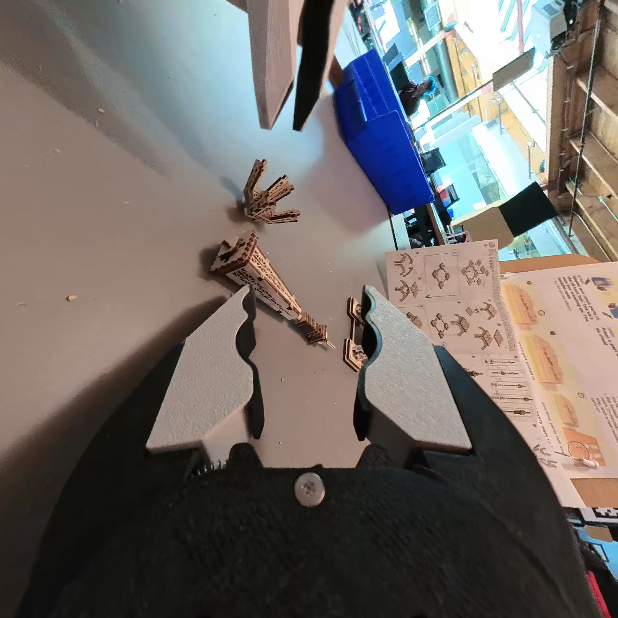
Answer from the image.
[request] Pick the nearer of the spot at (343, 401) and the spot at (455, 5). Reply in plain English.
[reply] It's the spot at (343, 401).
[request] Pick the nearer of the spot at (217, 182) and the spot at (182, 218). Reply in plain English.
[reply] It's the spot at (182, 218).
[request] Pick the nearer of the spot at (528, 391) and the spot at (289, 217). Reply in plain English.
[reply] It's the spot at (289, 217).
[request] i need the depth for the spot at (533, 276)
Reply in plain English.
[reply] Its depth is about 422 mm.
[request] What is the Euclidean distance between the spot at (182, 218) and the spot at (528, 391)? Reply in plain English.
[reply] Estimated: 429 mm.
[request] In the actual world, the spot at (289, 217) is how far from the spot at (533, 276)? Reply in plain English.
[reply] Estimated: 441 mm.
